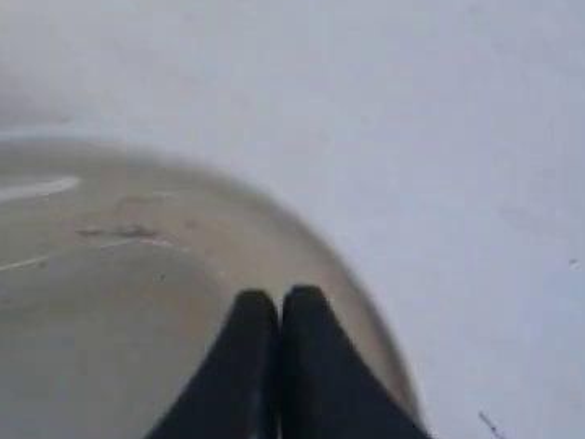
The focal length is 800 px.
<question>From this vantage point, how far off is point x=558, y=8? A rough figure will do.</question>
<answer>0.27 m</answer>
<question>Give me the direct distance from point x=384, y=117 to point x=439, y=384. A rough figure will do.</question>
<answer>0.09 m</answer>
<question>Seen from the camera, which is farther off, point x=280, y=373 or point x=215, y=2?</question>
<answer>point x=215, y=2</answer>
<question>Camera distance of point x=439, y=384? A rough figure will do.</question>
<answer>0.27 m</answer>
<question>Could you check which is nearer to the camera, point x=213, y=64 or point x=244, y=434?</question>
<answer>point x=244, y=434</answer>
<question>Give an estimate of the distance between point x=215, y=2 and point x=244, y=434. A rough figure will do.</question>
<answer>0.20 m</answer>
